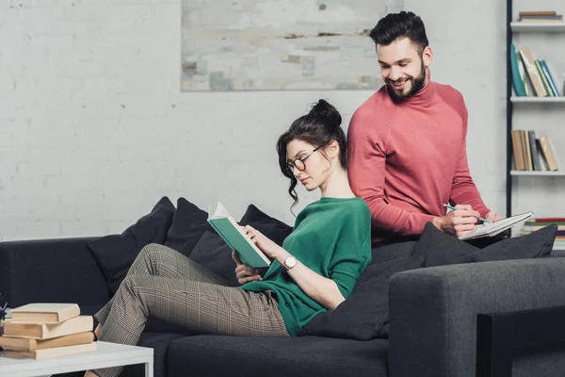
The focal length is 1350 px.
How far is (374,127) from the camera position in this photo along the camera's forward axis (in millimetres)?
4654

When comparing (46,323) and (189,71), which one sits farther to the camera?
(189,71)

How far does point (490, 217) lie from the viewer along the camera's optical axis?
4.65 metres

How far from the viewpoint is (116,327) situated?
12.9 feet

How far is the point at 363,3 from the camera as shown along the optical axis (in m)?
7.07

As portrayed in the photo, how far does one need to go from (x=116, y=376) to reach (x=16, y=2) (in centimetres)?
444

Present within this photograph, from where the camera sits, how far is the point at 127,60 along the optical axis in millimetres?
7557

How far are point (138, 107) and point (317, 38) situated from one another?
111 centimetres

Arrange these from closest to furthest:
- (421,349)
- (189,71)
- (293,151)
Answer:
(421,349) → (293,151) → (189,71)

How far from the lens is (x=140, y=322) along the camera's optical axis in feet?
13.1

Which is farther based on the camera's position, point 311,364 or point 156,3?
point 156,3

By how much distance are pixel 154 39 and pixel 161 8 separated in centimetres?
18

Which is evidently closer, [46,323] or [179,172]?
[46,323]

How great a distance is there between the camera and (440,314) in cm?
303

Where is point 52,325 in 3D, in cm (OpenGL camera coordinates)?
(-58, -34, -338)

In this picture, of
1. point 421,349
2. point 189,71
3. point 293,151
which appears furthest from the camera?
point 189,71

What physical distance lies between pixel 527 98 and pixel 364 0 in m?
1.02

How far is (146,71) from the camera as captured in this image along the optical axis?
751 centimetres

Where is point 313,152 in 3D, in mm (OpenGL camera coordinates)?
(99, 117, -4349)

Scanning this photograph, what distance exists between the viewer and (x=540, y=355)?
3.42 meters

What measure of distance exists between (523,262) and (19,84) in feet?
16.0

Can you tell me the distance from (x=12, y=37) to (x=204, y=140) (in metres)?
1.33

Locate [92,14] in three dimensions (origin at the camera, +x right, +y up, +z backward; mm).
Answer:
(-1073, 983, -7620)
